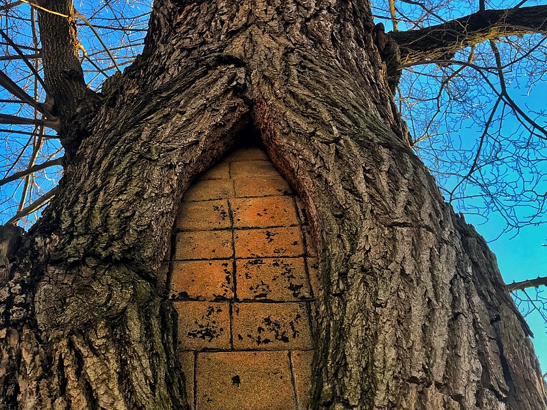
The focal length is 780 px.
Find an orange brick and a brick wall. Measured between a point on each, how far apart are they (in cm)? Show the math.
Orange brick: at (244, 382), depth ≈ 166.1 cm
Brick wall: at (246, 334), depth ≈ 173.9 cm
Offset across the image ≈ 9.2 cm
Depth offset = 173.9 - 166.1 = 7.8 cm
Straight-line distance = √(offset across the image² + depth offset²) = √(9.2² + 7.8²) = 12.1 cm
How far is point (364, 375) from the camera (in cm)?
142.2
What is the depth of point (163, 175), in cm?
182.3
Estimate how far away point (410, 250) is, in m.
1.582
